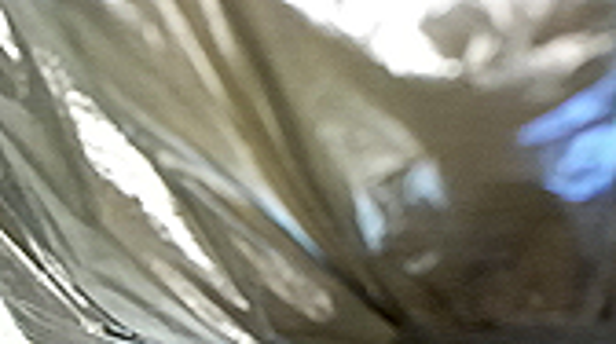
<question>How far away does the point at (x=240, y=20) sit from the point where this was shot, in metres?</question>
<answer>0.076 metres</answer>
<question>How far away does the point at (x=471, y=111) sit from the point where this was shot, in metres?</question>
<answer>0.067 metres</answer>
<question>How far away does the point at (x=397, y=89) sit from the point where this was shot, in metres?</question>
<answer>0.071 metres</answer>
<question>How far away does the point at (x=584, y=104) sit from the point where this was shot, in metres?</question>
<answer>0.063 metres</answer>
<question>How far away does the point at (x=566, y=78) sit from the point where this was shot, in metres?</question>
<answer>0.062 metres</answer>
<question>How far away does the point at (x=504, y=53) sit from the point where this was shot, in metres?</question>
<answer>0.062 metres</answer>
